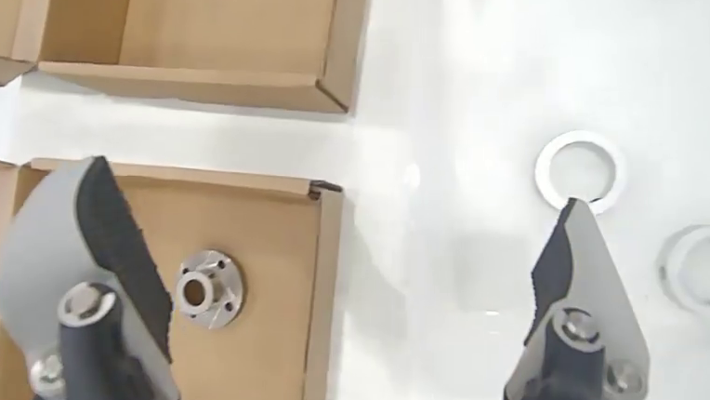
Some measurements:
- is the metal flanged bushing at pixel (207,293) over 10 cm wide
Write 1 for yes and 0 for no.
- 0
